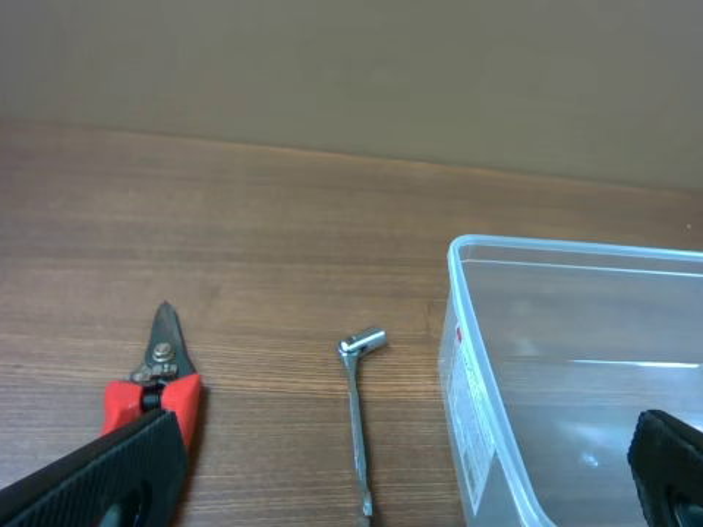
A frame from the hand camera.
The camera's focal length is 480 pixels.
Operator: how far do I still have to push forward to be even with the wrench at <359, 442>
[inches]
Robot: around 5.1 inches
